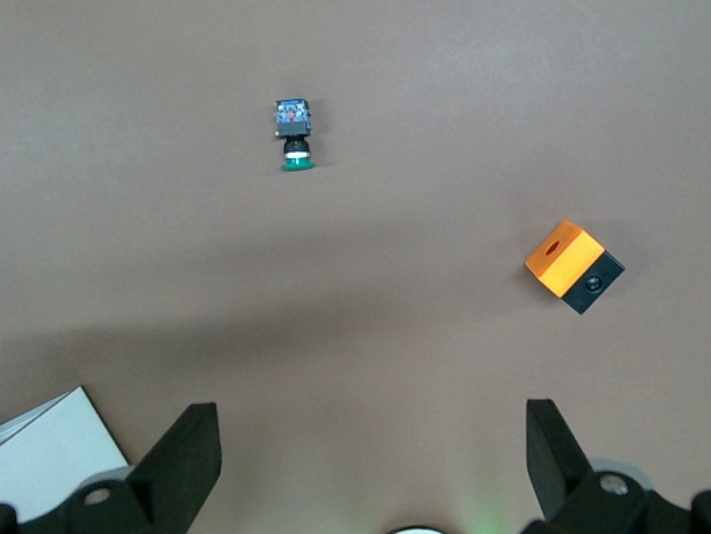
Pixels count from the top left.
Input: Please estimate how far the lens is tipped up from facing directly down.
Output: 16 degrees
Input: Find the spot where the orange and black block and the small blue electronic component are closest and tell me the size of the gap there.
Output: 27.0 cm
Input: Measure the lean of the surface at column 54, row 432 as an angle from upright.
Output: 1 degree
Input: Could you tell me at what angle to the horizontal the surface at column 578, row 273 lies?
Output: 1 degree
